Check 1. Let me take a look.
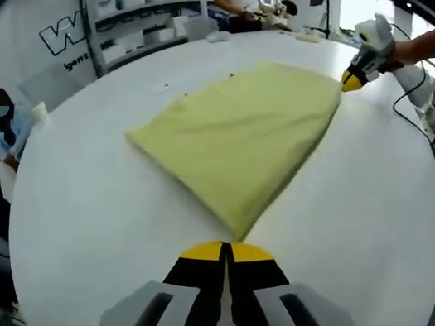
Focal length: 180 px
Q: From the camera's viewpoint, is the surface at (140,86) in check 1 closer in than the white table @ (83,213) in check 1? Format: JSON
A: {"answer": false}
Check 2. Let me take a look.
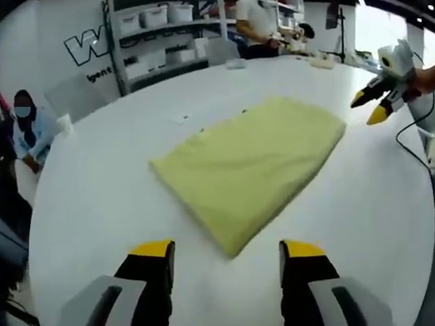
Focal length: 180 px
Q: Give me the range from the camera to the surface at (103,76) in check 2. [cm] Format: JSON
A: {"answer_cm": 178}
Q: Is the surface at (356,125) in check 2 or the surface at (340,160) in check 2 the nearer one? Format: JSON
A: {"answer": "surface at (340,160) in check 2"}
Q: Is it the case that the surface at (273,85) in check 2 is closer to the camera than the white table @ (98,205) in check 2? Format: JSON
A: {"answer": false}
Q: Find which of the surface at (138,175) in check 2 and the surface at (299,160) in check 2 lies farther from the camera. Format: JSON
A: {"answer": "surface at (138,175) in check 2"}
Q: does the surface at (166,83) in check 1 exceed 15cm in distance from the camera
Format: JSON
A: {"answer": true}
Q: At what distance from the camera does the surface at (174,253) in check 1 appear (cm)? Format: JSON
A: {"answer_cm": 12}
